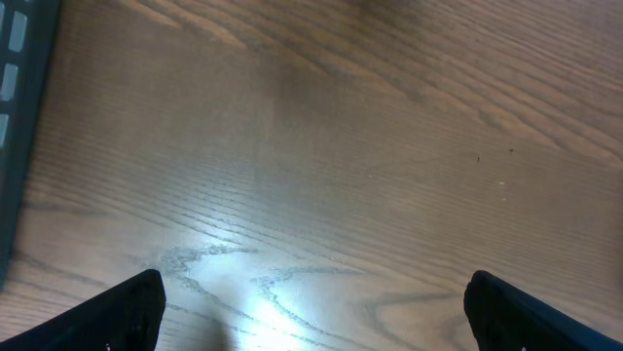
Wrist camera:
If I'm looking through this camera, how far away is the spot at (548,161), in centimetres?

Looks like 34.2 cm.

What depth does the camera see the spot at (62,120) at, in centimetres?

Maybe 27.9 cm.

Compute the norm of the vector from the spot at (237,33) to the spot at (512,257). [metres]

They're about 0.372 m apart.

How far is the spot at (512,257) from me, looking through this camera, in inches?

That's 13.8 in.

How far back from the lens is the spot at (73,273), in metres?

About 0.294 m from the camera.

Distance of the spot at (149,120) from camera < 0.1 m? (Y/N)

N

